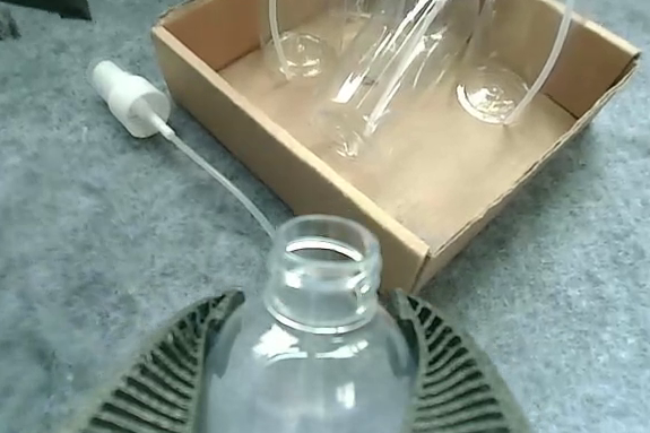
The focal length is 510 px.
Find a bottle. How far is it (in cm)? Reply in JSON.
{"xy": [310, 364], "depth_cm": 9.9}
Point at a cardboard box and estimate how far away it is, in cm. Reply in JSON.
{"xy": [450, 182], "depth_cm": 23.1}
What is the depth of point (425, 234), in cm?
21.6
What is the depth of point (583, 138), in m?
0.252
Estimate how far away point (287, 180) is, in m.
0.204
